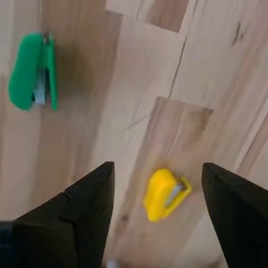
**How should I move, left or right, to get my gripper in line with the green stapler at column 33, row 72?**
Looks like left.

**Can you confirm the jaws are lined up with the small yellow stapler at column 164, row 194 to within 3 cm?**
No

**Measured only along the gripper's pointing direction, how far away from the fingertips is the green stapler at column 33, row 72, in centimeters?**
The green stapler at column 33, row 72 is 3 cm ahead.

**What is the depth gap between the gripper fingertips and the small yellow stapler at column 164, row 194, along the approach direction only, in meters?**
Around 0.05 m forward.

